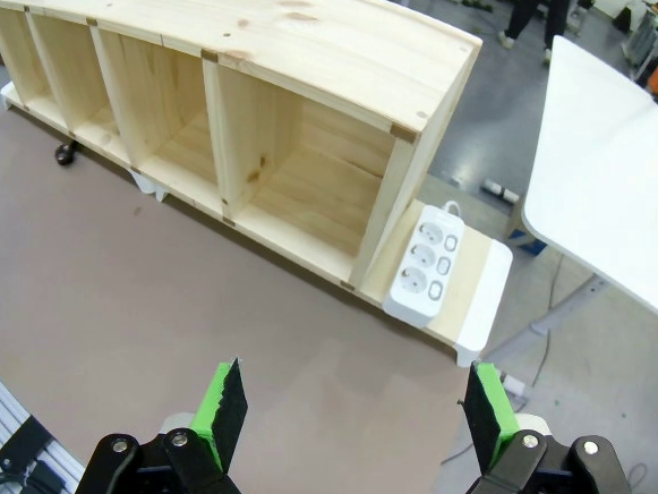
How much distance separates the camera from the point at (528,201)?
~78.5 cm

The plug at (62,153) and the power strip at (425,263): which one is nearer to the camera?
The power strip

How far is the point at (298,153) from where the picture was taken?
~63.6 cm

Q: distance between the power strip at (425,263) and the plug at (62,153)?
~67.5 cm

